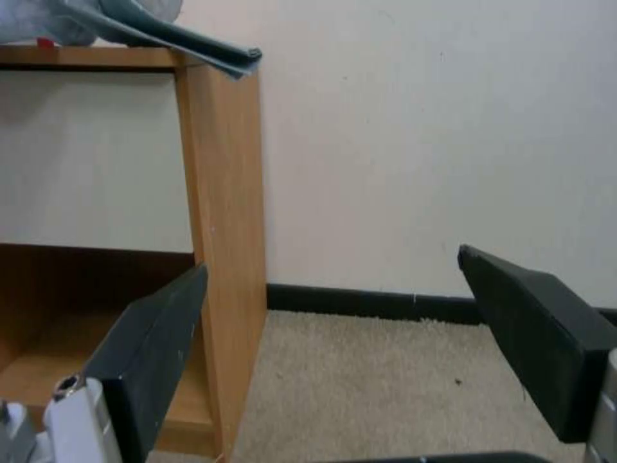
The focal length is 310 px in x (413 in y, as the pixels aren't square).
Tell me the distance from the viewpoint to the spot at pixel (595,54). Roughly is fine. Tell me briefly.
57 centimeters from the camera.

Determine whether the spot at pixel (447,309) is positioned farther from the camera than the spot at pixel (404,28). Reply YES or NO.
YES.

distance from camera to the spot at pixel (350,443)? Roughly is fine. Tell me briefly.
That's 52 centimeters.

